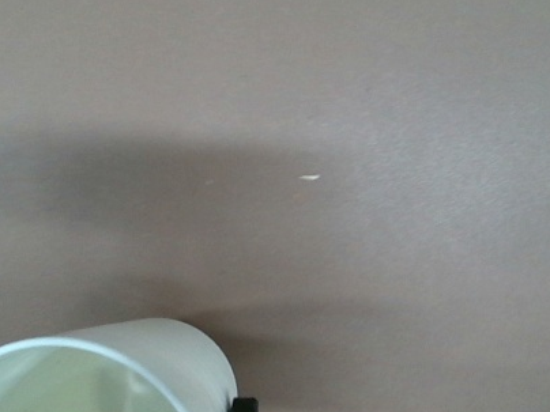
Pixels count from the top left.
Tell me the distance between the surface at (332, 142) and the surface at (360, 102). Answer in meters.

0.018 meters

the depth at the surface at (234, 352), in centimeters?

20.9 centimeters

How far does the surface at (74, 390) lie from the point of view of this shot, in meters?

0.176 meters

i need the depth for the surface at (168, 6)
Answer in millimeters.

204 millimeters

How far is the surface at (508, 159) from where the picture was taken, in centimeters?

20.4 centimeters

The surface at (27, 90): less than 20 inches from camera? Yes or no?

yes

